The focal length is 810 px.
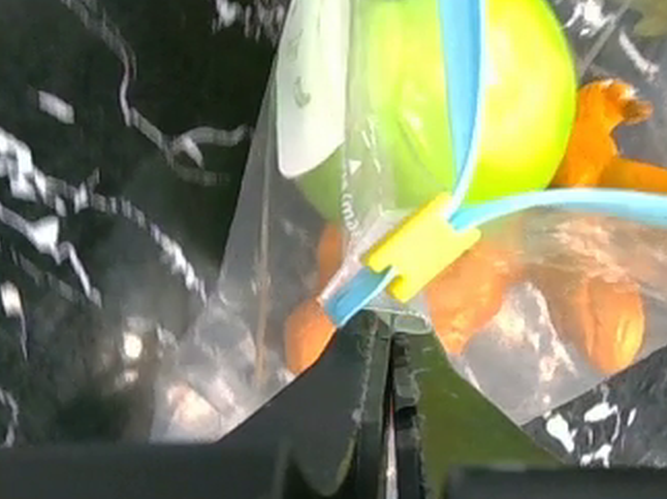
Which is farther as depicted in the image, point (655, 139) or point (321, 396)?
point (655, 139)

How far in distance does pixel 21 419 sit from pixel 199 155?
0.309ft

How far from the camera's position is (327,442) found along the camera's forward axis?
8.5 centimetres

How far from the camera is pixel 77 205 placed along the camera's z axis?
24.6 centimetres

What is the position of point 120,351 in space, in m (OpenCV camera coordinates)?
(-0.061, 0.030, 0.242)

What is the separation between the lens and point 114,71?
259mm

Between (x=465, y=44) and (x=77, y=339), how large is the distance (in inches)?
6.25

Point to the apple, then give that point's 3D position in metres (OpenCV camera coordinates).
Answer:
[519, 81], at (0.046, -0.041, 0.193)

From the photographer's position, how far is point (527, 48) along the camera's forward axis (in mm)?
195

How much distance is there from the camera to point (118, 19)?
0.262 m

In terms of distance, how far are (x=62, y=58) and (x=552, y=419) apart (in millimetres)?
209

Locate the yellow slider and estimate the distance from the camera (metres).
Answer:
[422,248], 0.127 metres

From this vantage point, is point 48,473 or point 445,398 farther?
point 445,398

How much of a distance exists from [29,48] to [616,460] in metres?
0.252

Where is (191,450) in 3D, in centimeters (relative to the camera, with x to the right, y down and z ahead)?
(-0.6, 0.9, 3.7)

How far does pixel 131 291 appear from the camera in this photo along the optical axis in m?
0.247

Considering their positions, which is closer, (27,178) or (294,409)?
(294,409)

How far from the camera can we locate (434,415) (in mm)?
95

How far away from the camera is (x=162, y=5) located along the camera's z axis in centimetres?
26.9
